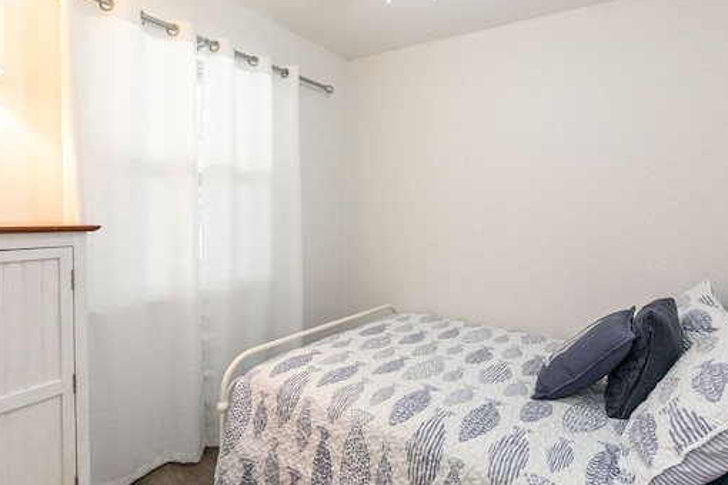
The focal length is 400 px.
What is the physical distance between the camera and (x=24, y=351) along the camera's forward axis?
1267 mm

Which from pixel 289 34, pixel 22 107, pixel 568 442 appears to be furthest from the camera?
pixel 289 34

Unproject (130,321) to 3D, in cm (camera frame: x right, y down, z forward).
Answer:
(-107, 36, 191)

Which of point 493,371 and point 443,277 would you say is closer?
point 493,371

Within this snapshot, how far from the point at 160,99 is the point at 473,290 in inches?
81.2

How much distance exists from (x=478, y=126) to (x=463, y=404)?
1739 millimetres

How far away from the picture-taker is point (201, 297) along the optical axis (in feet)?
7.19

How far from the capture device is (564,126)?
7.29 ft

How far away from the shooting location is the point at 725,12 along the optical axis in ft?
5.85

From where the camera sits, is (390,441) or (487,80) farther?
(487,80)

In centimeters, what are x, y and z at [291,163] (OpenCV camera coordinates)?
(-44, -50, 252)

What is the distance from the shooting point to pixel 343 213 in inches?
124

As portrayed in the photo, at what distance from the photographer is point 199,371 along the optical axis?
2117mm

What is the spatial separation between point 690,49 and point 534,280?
139 cm

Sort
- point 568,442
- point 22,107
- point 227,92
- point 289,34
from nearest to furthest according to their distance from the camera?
point 568,442 < point 22,107 < point 227,92 < point 289,34

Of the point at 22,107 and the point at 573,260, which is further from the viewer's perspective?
the point at 573,260

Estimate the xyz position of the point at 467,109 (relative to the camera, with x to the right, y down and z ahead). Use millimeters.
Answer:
(674, -865, 2549)

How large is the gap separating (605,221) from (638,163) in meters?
0.34

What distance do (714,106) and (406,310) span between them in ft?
6.82

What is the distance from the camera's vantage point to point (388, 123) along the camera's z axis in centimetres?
290

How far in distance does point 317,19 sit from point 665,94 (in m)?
1.97

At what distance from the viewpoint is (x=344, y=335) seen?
2.17 metres

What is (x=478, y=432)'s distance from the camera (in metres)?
1.28
